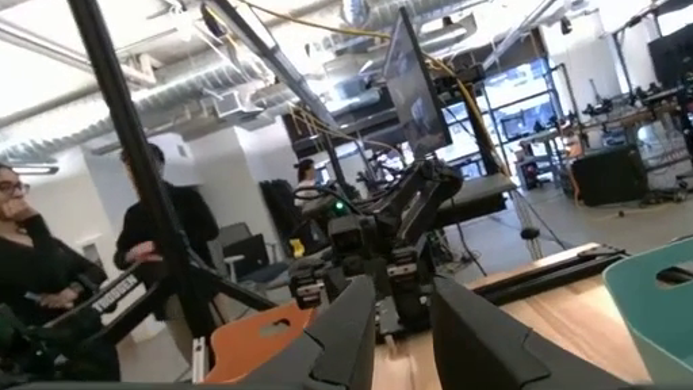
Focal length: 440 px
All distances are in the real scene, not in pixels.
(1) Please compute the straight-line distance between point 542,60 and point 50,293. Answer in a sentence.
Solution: The direct distance between point 542,60 and point 50,293 works out to 18.2 feet.
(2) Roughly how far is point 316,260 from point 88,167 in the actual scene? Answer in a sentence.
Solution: The distance of point 316,260 from point 88,167 is about 17.4 feet.
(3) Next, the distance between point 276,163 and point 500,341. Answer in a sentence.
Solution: The real-world distance between point 276,163 and point 500,341 is approximately 18.5 feet.
